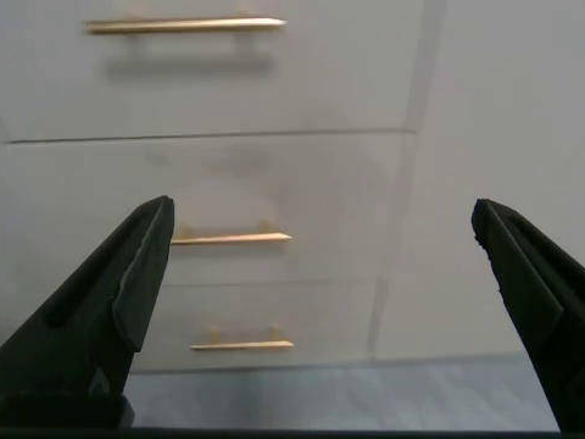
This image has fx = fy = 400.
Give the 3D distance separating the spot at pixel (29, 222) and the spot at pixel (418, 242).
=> ~462 millimeters
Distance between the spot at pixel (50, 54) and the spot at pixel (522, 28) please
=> ~390 millimeters
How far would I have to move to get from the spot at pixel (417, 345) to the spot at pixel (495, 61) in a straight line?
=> ~515 millimeters
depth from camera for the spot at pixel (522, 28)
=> ~332 millimeters
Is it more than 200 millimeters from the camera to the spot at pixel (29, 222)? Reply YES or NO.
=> YES
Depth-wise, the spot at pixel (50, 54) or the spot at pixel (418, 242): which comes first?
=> The spot at pixel (50, 54)
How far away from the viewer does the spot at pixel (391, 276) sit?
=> ~559 millimeters
